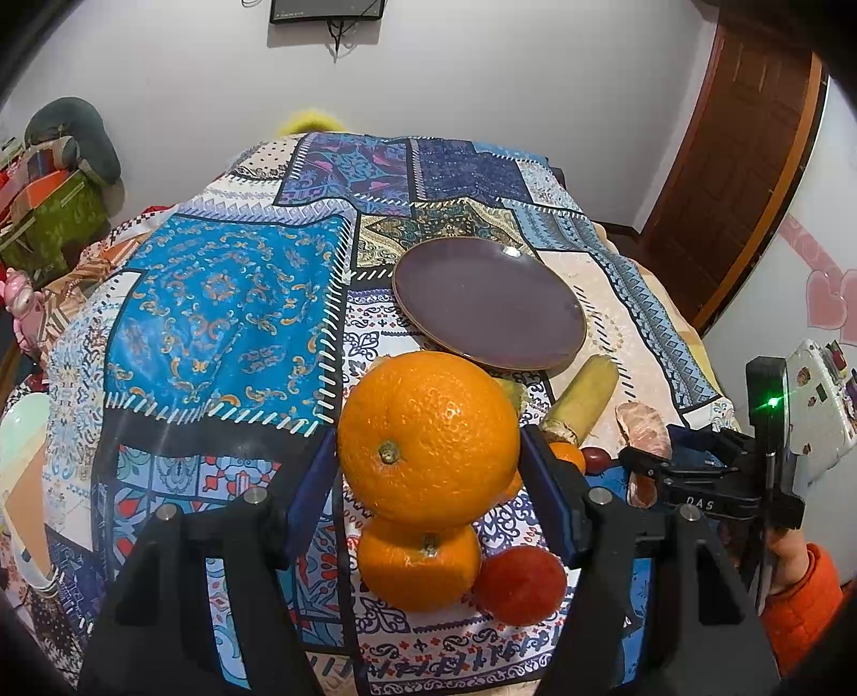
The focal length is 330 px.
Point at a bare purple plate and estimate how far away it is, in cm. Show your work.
Location: (477, 295)
Endpoints: (396, 264), (583, 340)
Apparent span = sqrt((583 - 396)^2 + (340 - 264)^2) = 202 px
Real span ≈ 19.1 cm
Distance from the camera = focal length * real span / apparent span = 330 * 19.1 / 202 = 31.2 cm
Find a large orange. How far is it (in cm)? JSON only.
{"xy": [429, 443], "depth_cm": 9.0}
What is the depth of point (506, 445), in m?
0.096
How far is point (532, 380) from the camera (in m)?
0.264
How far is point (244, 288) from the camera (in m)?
0.263
